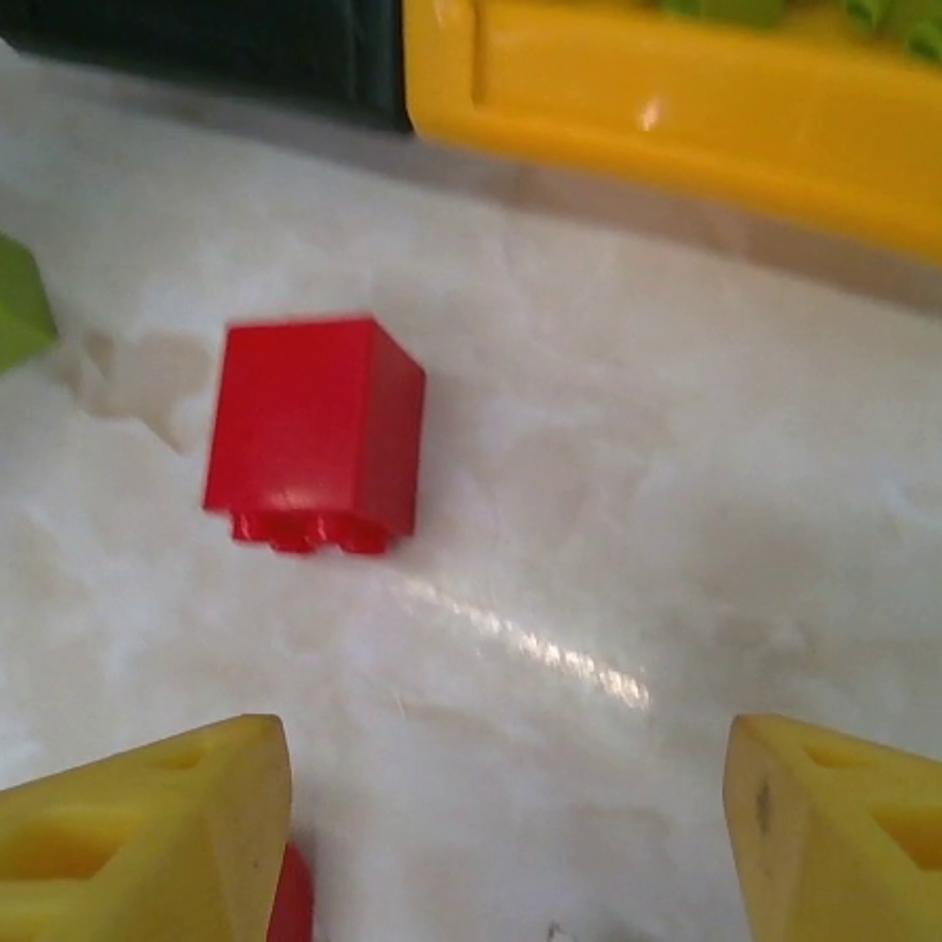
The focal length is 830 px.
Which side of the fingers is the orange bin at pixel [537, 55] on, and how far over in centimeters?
right: 0.6cm
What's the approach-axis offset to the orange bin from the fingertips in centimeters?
9.9cm
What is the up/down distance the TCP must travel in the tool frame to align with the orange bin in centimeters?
up: 7.0cm
